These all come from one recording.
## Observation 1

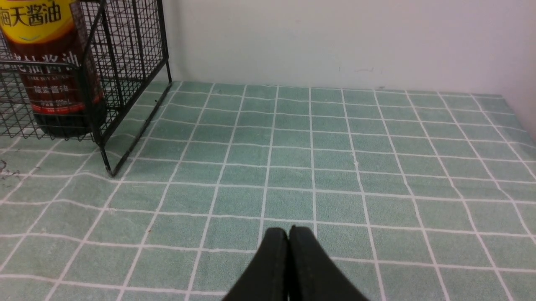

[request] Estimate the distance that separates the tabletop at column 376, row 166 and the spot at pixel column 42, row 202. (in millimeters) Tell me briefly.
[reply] roughly 329 millimeters
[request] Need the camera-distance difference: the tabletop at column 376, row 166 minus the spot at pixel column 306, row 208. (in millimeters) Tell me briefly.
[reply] 56 millimeters farther.
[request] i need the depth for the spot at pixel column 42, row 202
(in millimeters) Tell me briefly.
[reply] Roughly 353 millimeters from the viewpoint.
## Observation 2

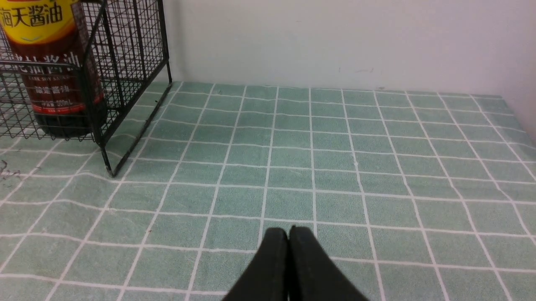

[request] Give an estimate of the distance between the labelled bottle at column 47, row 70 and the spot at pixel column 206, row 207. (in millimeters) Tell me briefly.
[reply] I get 189 millimeters.
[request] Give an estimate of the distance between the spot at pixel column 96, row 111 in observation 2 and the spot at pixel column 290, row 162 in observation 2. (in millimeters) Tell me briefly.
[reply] Estimated: 199 millimeters.
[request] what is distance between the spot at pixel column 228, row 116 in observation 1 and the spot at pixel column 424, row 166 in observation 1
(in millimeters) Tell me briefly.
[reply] About 245 millimeters, straight-line.
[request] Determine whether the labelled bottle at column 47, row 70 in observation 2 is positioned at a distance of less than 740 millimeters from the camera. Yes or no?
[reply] yes
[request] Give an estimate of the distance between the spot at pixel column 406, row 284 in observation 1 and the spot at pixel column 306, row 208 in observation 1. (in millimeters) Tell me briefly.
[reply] ~106 millimeters
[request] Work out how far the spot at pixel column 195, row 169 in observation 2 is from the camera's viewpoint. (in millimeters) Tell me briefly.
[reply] Close to 400 millimeters.
